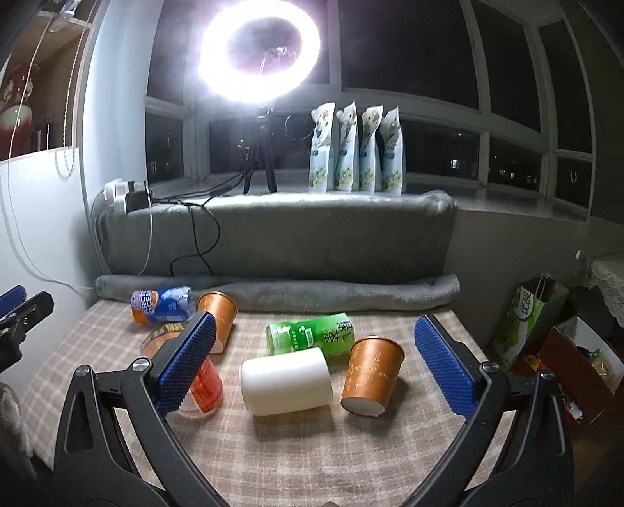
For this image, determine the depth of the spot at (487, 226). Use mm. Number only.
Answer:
418
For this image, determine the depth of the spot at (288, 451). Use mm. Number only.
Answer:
185
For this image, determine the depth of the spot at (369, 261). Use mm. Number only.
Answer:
447
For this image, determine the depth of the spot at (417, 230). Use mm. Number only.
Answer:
425
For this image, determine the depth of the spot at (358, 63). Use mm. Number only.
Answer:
922
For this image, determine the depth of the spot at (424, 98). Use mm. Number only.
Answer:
961
